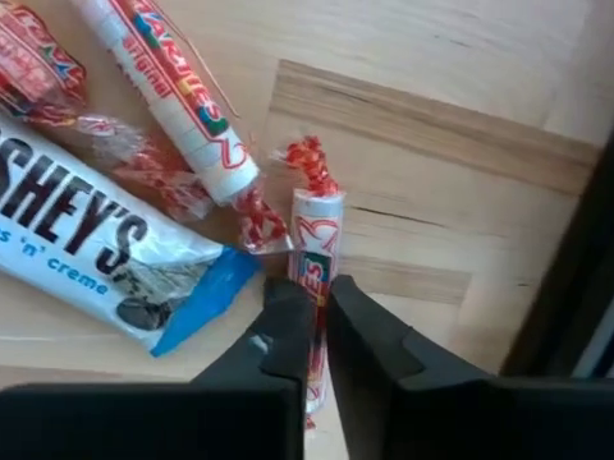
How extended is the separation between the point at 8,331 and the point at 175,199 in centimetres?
5.5

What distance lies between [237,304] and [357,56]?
68mm

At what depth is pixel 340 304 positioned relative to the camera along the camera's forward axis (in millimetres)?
89

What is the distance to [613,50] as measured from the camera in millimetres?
110

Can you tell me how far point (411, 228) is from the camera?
11.4 centimetres

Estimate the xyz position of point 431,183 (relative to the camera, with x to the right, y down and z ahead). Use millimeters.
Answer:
(33, -12, 111)

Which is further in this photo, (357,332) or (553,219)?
(553,219)

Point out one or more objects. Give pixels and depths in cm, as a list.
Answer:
- blue-and-white bar (44, 203): 8.0 cm

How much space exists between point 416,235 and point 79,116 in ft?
0.28

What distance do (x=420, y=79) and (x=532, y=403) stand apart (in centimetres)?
8.2

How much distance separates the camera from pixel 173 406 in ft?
0.11

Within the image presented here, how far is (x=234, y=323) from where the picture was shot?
11.2cm

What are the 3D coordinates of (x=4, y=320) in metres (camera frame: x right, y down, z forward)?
(-0.073, 0.022, 0.097)

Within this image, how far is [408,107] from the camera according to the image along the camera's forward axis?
0.10 meters

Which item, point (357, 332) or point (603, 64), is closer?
point (357, 332)

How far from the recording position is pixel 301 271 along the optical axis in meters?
0.10

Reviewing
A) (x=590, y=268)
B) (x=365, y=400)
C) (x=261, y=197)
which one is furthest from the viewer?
(x=590, y=268)

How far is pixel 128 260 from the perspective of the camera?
8.8 cm
